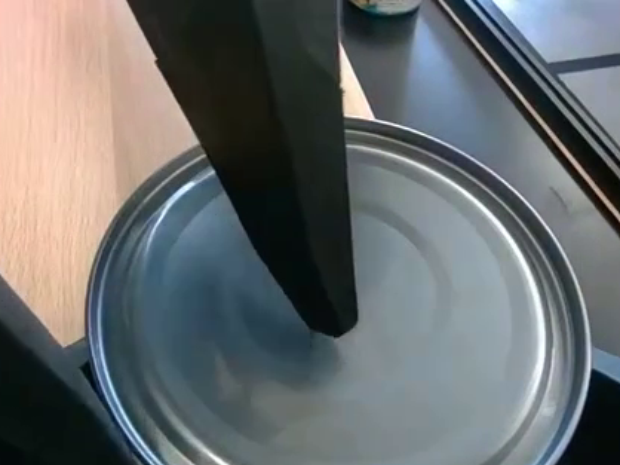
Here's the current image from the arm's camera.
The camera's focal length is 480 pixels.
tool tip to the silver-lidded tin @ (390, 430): 3.4 centimeters
